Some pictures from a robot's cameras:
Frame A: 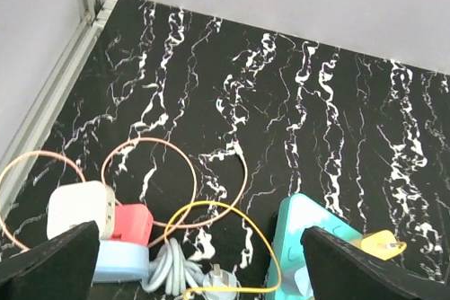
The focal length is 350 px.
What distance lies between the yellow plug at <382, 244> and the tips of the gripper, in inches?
The straight-line distance between the gripper tips and the yellow plug at <382, 244> is 11.2 inches.
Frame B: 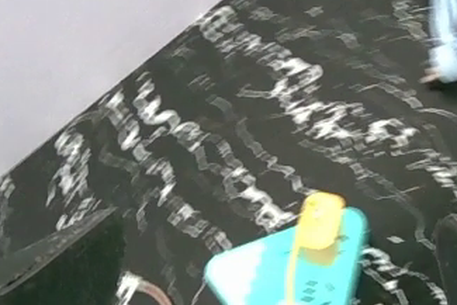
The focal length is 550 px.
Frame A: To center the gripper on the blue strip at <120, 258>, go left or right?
The blue strip at <120, 258> is positioned to the gripper's left.
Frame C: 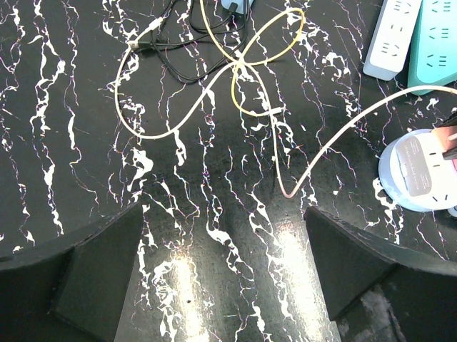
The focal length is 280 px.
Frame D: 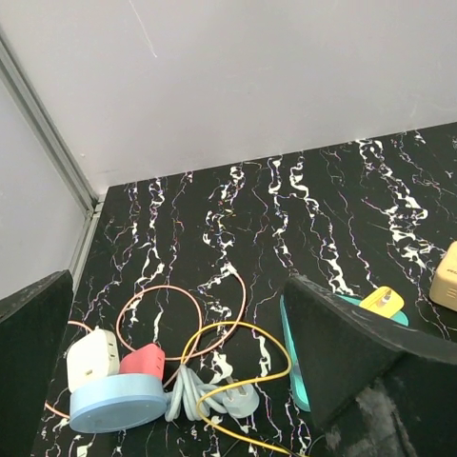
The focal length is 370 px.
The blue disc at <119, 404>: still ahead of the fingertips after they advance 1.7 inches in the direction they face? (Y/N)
N
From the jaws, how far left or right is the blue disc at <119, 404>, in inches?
In the left-right direction, the blue disc at <119, 404> is displaced from the claw by 2.3 inches to the left.
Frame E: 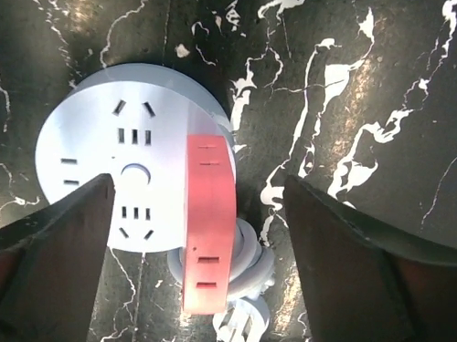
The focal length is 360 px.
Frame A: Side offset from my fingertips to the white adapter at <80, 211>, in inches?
To be in line with the white adapter at <80, 211>, the fingertips should slide 4.6 inches to the left.
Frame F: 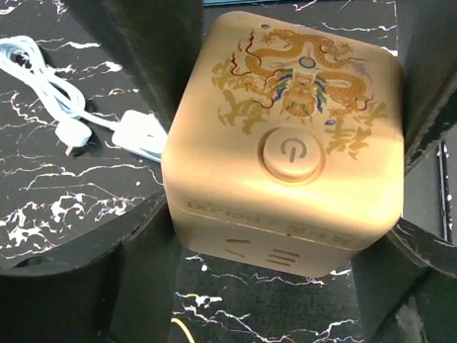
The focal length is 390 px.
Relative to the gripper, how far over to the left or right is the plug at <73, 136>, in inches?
The side-to-side move that centers the gripper on the plug at <73, 136> is 9.2 inches to the left.
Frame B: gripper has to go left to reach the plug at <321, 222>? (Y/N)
N
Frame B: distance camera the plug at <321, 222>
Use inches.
Along the camera's viewing axis, the plug at <321, 222> is 15.7 inches out.
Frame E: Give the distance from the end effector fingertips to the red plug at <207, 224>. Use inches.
The gap between the jaw tips and the red plug at <207, 224> is about 1.3 inches.
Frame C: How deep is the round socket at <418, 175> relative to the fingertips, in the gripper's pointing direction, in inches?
In the gripper's forward direction, the gap from the tips to the round socket at <418, 175> measures 4.1 inches.
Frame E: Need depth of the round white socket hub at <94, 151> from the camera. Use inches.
From the lens, the round white socket hub at <94, 151> is about 6.8 inches away.
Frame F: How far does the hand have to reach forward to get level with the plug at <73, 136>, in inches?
Counting only the direction the gripper points, the plug at <73, 136> is ahead of the jaw tips by 8.4 inches.
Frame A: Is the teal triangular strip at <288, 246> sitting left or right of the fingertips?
With respect to the fingers, the teal triangular strip at <288, 246> is located on the right.
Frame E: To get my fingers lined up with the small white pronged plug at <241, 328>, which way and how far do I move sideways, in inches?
In the left-right direction, the small white pronged plug at <241, 328> is displaced from the claw by 1.0 inches to the right.
